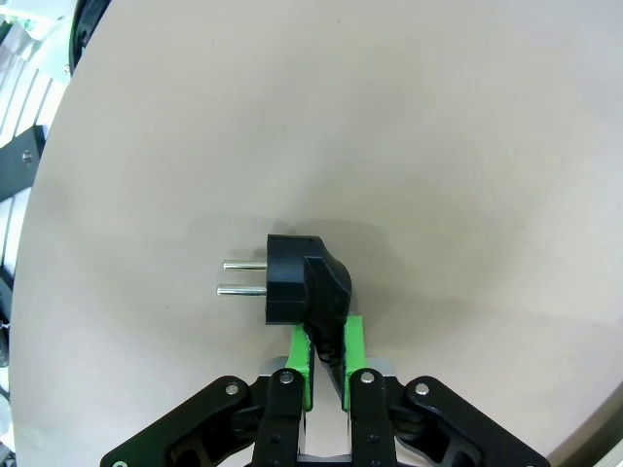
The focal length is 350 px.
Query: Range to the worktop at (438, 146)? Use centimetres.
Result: ~13.8 centimetres
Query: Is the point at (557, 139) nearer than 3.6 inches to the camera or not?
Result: no
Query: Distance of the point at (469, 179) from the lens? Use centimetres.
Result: ~14.1 centimetres
